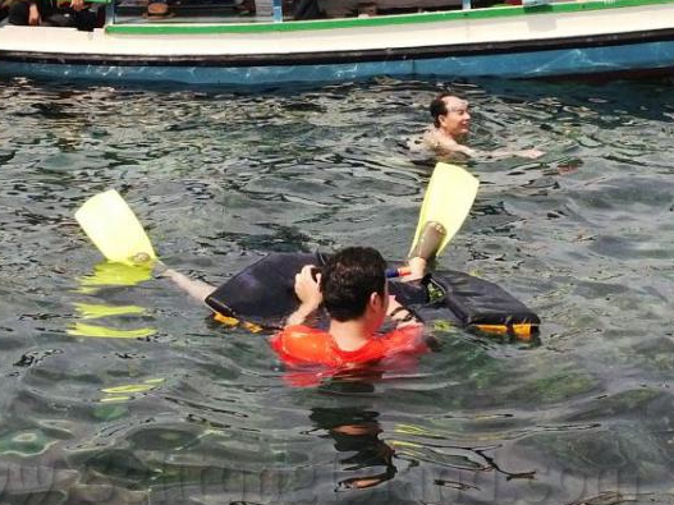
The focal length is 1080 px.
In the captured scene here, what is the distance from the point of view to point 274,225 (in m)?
8.21

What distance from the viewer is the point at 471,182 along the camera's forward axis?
7063 millimetres

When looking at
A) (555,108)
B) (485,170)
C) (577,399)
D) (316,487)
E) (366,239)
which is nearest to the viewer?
(316,487)

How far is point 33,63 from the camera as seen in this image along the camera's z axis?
511 inches

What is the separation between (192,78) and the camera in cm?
1297

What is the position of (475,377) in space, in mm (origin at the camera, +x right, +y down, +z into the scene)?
(703, 638, 5636)

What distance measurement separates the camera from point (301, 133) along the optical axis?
11.0 metres

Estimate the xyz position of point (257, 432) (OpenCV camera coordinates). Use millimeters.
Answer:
(-368, 827, 5027)

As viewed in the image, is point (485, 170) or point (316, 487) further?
point (485, 170)

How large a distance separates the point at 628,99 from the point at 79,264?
751cm

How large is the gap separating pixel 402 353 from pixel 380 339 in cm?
18

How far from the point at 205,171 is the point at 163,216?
136cm

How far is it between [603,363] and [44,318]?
315 cm

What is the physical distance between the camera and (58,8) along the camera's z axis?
534 inches

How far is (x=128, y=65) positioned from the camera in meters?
12.9

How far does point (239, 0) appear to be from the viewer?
14.1 m

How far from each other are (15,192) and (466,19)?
5.97 meters

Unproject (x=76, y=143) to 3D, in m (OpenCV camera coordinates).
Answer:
(-2.58, -1.07, 10.55)

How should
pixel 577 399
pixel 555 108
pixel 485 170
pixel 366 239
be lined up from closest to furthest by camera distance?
pixel 577 399
pixel 366 239
pixel 485 170
pixel 555 108

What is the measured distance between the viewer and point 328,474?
4698 millimetres

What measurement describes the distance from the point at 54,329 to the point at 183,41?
7315 millimetres

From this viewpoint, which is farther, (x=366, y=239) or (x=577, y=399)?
(x=366, y=239)
